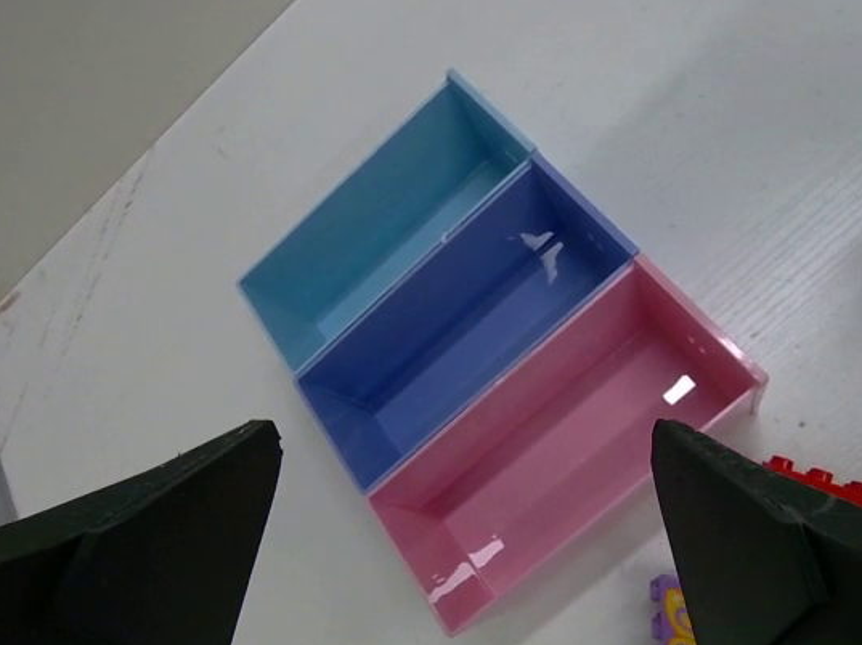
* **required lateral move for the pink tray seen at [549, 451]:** right
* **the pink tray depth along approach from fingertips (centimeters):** 9.2
